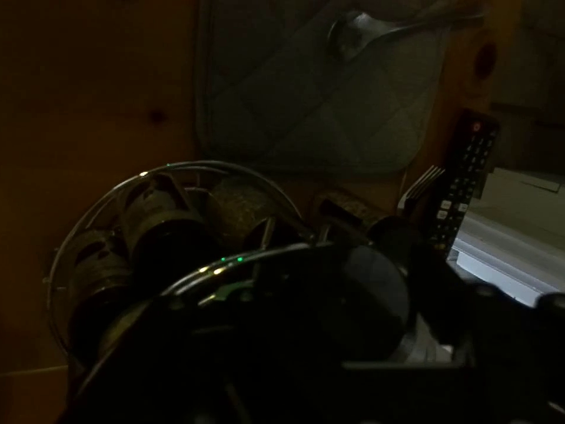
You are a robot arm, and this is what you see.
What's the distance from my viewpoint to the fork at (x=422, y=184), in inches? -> 15.9 inches
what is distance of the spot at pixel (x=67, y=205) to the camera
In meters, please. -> 0.275 meters
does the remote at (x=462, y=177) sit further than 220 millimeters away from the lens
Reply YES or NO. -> YES
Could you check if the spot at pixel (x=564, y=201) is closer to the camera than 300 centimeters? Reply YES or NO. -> YES
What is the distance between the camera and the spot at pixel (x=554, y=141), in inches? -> 73.9 inches
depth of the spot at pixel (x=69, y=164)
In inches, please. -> 10.5 inches
